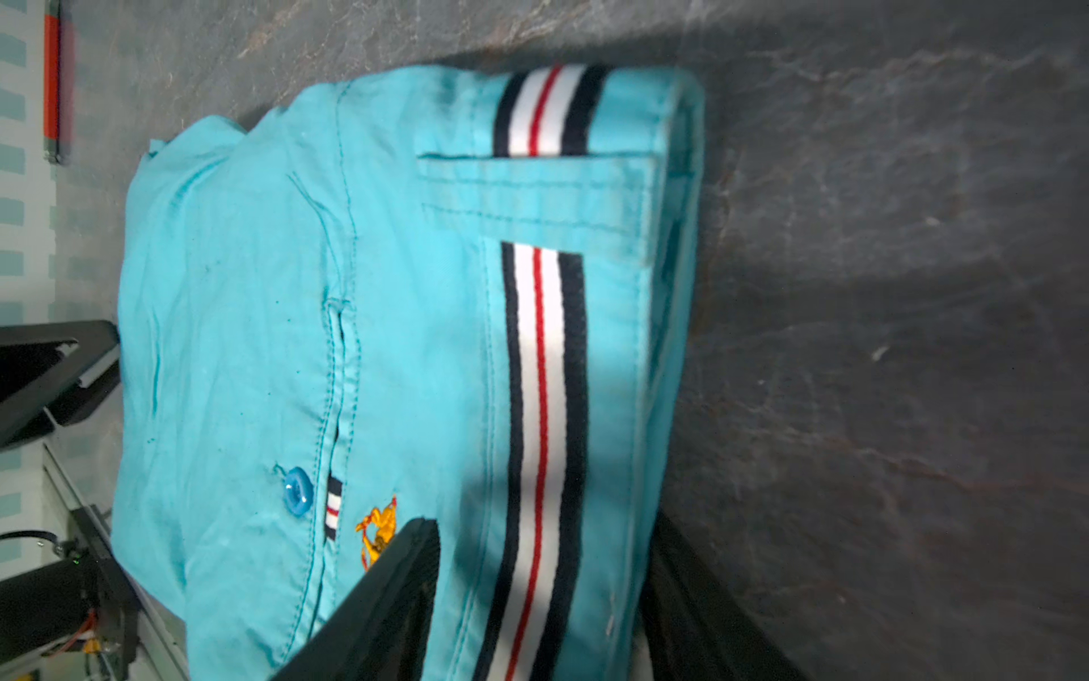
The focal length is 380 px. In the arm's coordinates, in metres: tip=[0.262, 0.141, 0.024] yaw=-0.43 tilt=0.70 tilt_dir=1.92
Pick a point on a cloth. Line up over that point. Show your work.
Cloth: at (410, 270)
Going straight down, the gripper lands at: (539, 551)
Error right in the picture ≈ -0.033 m
Error up in the picture ≈ 0.066 m
Picture right, in the arm's axes = (cos(yaw), sin(yaw)) = (cos(-0.43), sin(-0.43)) = (0.909, -0.417)
Picture up, in the arm's axes = (-sin(yaw), cos(yaw)) = (0.417, 0.909)
Move = error right * picture right + error up * picture up = -0.033 * (0.909, -0.417) + 0.066 * (0.417, 0.909) = (-0.002, 0.074) m
New position = tip + move = (0.262, 0.141) + (-0.002, 0.074) = (0.260, 0.215) m
Length of the move = sqrt((-0.002)^2 + 0.074^2) = 0.074 m
Lined up to begin with (within 0.02 m)? 0.074 >= 0.02, so no
